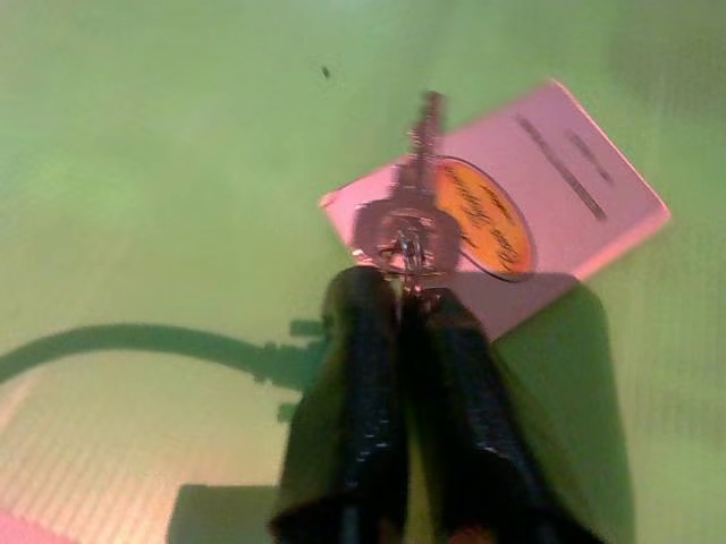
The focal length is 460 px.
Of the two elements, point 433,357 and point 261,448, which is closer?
point 433,357

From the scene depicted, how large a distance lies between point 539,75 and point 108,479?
0.527 feet

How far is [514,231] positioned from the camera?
0.393 ft

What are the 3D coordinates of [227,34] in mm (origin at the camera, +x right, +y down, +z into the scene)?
(-45, -78, 153)

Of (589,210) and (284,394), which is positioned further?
(589,210)

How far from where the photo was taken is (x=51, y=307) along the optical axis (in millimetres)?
108

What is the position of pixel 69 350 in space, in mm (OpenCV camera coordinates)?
(-66, 18, 104)

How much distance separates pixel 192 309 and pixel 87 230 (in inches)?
1.47

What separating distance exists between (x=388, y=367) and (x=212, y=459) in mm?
51

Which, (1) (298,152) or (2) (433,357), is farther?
(1) (298,152)

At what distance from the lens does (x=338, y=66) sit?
0.148 meters

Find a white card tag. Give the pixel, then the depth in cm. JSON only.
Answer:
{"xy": [545, 183], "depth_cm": 12.7}

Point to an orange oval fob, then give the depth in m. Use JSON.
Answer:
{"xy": [482, 221], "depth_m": 0.120}

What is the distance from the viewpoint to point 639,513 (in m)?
0.100

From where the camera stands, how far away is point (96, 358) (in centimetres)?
10.3

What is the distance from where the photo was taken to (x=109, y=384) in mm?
101

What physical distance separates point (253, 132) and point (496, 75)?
0.079 meters

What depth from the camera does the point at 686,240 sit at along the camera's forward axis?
0.418 feet

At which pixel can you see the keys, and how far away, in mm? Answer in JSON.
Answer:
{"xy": [414, 217], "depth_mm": 119}

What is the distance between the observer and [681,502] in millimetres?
101
